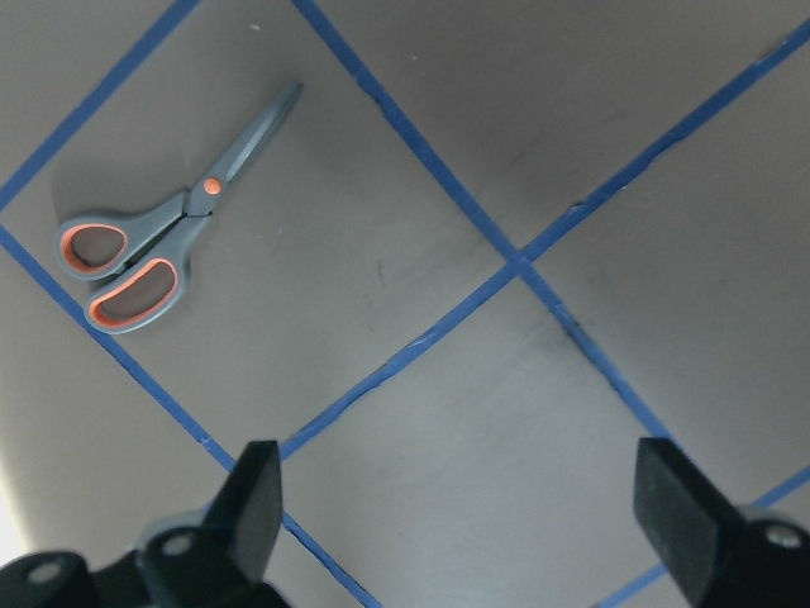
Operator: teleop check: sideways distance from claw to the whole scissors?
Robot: 177 mm to the left
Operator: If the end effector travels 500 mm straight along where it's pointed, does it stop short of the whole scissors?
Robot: no
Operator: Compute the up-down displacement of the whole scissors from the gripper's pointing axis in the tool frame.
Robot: 33 mm up
